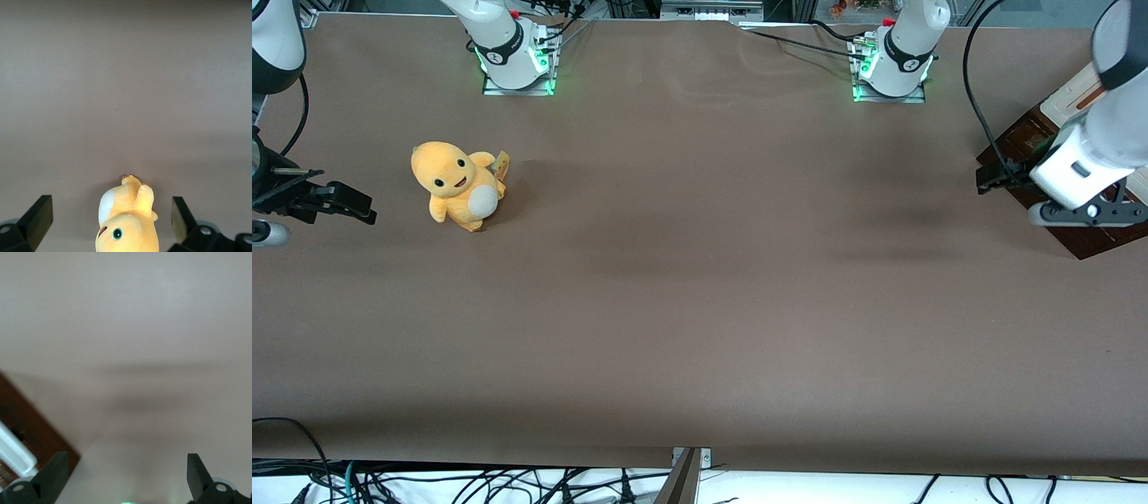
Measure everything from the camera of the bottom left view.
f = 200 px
How big is the depth gap between the spot at column 181, row 492 and the white bar handle @ column 1, row 442? Roughly is fine.
around 8 inches
Range to the spot at column 158, row 306? Roughly is fine.
around 19 inches
For this image, determine the depth of the spot at column 77, row 459. Roughly is fine.
around 25 inches
what depth is the spot at column 250, row 483 at
Roughly is fine.
around 23 inches
From where this photo was taken, how far away is the spot at column 88, row 379? Roughly is fine.
around 22 inches
Quick one: depth of the spot at column 240, row 308? Roughly is fine.
around 18 inches
Measure the spot at column 181, row 492 to the white bar handle @ column 1, row 442, straight line. Roughly is fine.
around 21 inches
How far is the spot at column 91, row 334 from where the picture was taken? Roughly is fine.
around 21 inches
